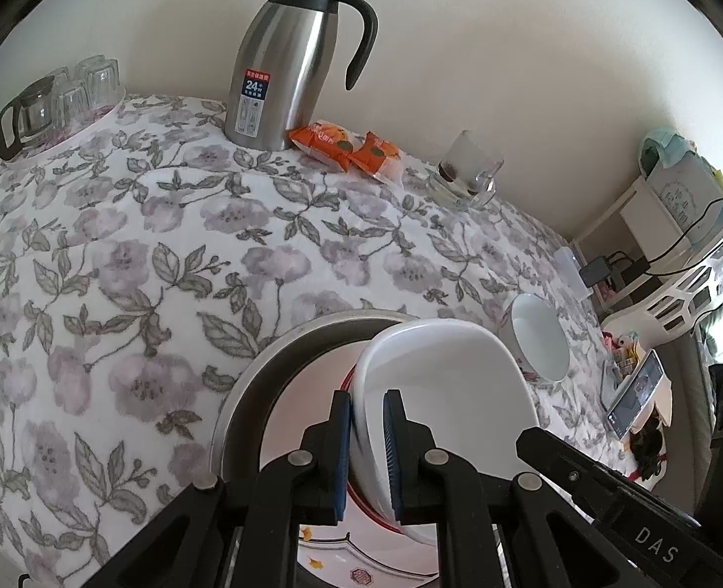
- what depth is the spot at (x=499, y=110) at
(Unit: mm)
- Looks like 459 mm.
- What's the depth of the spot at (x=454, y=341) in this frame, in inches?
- Around 6.4 in.
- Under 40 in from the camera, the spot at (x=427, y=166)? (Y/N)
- Y
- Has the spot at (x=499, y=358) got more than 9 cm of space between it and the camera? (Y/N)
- Y
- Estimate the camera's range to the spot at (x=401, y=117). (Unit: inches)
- I'd say 19.5 in.
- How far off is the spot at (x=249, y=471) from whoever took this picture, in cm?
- Maybe 14.0 cm.
